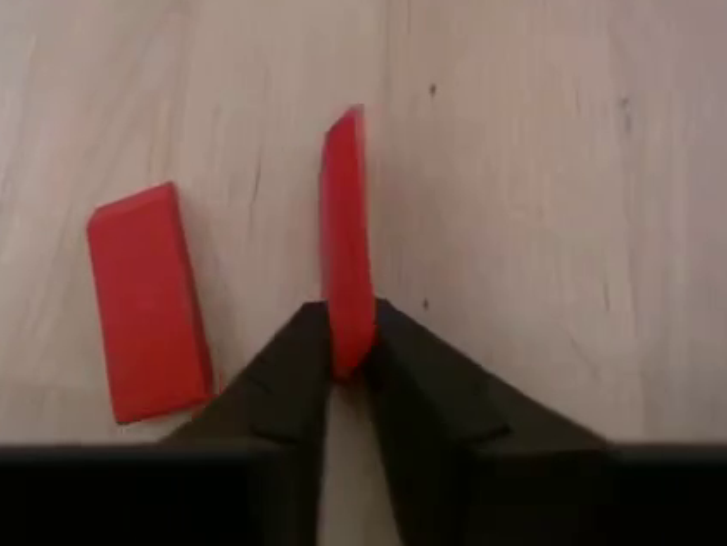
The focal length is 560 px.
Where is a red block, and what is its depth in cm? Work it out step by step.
Position in the image: (154, 344)
Opposite edges: (124, 199), (166, 412)
Size in pixels = √((166 − 124)² + (412 − 199)²) = 217 px
Real size ≈ 4.2 cm
Depth = focal length × real size / size in pixels = 560 × 4.2 / 217 = 10.8 cm
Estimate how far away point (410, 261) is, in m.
0.11
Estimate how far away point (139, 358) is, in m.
0.10
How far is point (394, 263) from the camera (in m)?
0.11
